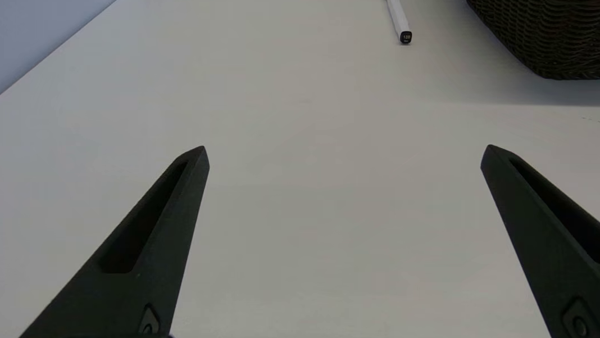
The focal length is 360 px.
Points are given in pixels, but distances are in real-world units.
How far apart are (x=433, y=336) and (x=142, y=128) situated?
0.847ft

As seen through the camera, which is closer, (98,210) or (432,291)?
(432,291)

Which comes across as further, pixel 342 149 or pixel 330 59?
pixel 330 59

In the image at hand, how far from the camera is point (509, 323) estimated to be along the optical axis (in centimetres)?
17.0

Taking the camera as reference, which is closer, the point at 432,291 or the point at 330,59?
the point at 432,291

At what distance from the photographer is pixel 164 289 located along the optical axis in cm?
8.4

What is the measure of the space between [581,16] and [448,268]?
9.83 inches

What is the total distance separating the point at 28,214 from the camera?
23.6 cm

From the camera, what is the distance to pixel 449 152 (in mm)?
267

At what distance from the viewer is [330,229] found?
0.713 ft

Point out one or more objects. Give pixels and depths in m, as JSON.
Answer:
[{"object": "marker", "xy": [399, 15], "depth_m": 0.442}]

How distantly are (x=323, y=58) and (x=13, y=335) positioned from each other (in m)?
0.328

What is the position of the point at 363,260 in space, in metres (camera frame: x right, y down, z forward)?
(0.036, 0.051, 0.200)

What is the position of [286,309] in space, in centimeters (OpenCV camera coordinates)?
(-0.7, 7.0, 18.2)

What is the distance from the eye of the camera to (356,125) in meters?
0.295

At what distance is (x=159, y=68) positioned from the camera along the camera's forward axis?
0.377m

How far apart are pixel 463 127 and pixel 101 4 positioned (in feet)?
1.618

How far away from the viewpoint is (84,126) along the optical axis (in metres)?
0.304
